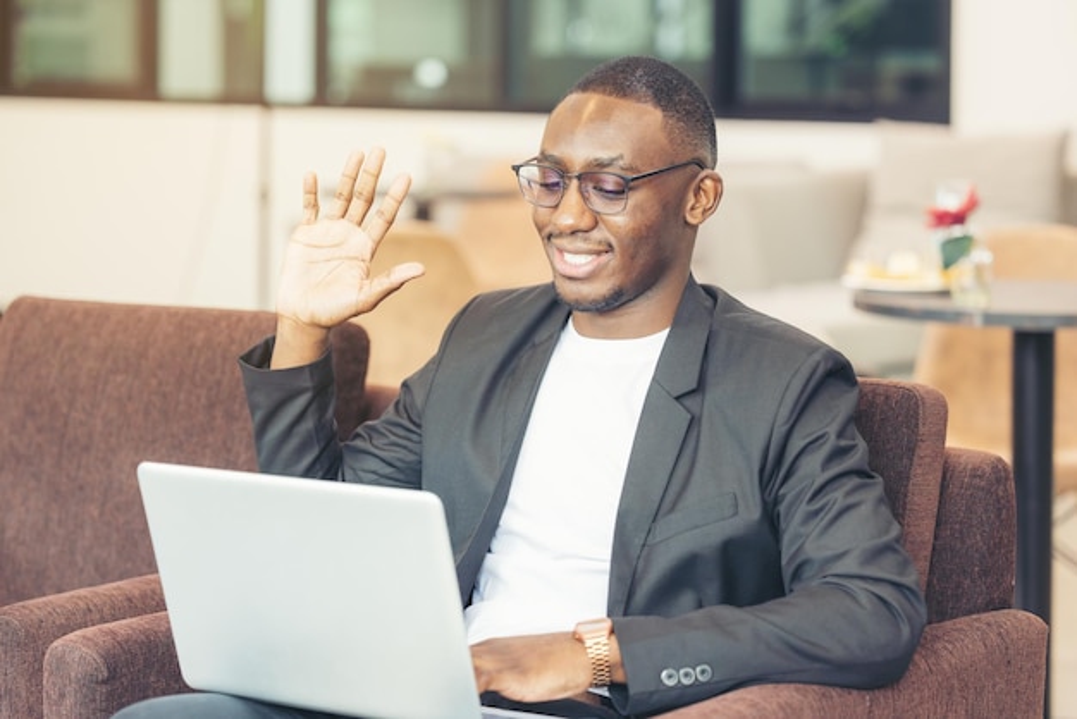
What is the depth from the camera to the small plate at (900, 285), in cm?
412.9
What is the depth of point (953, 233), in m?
4.11
